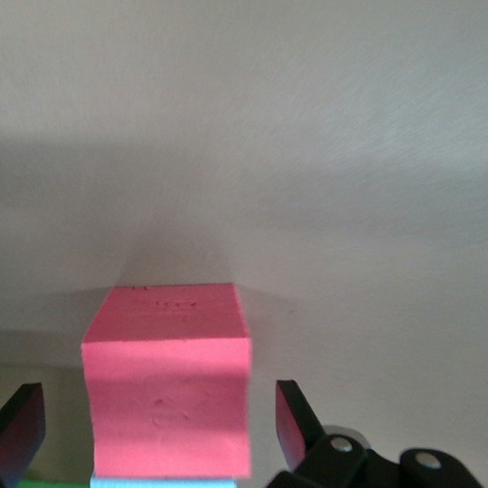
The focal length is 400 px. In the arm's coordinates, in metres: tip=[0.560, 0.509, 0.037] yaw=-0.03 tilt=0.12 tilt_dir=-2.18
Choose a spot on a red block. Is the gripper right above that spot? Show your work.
Red block: pixel (167, 381)
Going straight down, the gripper lands at: (160, 388)
Gap right in the picture ≈ 0.005 m
Gap up in the picture ≈ 0.017 m
Picture right, in the arm's axes = (cos(yaw), sin(yaw)) = (cos(-0.03), sin(-0.03)) = (1.000, -0.030)
Picture up, in the arm's axes = (-sin(yaw), cos(yaw)) = (0.030, 1.000)
Move = gap right * picture right + gap up * picture up = 0.005 * (1.000, -0.030) + 0.017 * (0.030, 1.000) = (0.006, 0.017) m
New position = tip + move = (0.560, 0.509) + (0.006, 0.017) = (0.566, 0.526) m
Distance to move = sqrt(0.006^2 + 0.017^2) = 0.018 m
Lined up (within 0.02 m)? 0.018 < 0.02, so yes
